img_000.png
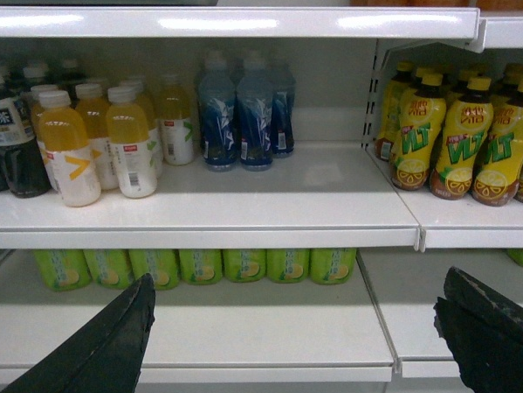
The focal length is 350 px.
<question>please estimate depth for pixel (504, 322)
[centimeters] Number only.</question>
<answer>7.6</answer>
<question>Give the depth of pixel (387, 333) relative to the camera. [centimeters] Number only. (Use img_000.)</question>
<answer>67.9</answer>
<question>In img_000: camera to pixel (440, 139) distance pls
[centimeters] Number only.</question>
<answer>60.1</answer>
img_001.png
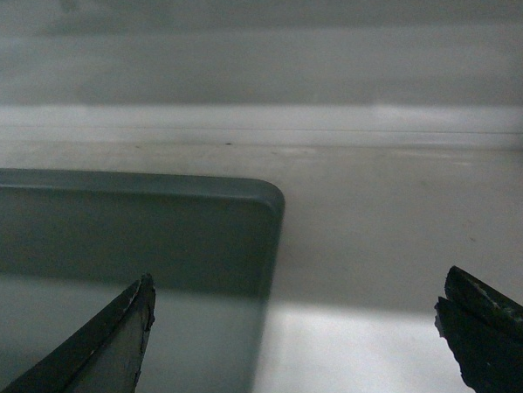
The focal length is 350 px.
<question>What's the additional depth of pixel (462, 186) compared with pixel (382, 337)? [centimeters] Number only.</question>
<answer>10.8</answer>
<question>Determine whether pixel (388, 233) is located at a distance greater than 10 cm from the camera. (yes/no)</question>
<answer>yes</answer>
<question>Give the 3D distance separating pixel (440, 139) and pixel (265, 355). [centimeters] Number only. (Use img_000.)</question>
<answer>49.7</answer>
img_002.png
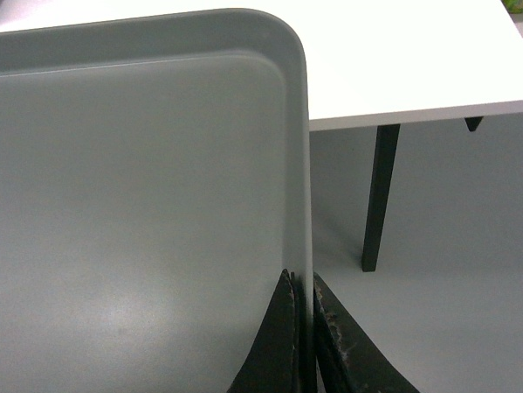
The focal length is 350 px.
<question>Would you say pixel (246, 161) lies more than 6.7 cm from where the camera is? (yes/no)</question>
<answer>yes</answer>
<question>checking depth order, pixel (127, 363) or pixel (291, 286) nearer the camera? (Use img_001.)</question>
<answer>pixel (127, 363)</answer>
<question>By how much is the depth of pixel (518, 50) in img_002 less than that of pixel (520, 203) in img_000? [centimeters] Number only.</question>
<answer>21.5</answer>
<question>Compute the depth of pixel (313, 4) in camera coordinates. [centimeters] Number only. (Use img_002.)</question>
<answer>47.7</answer>
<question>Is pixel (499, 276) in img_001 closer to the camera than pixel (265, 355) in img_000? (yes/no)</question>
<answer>yes</answer>
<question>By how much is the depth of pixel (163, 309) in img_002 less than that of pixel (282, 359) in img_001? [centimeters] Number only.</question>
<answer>9.0</answer>
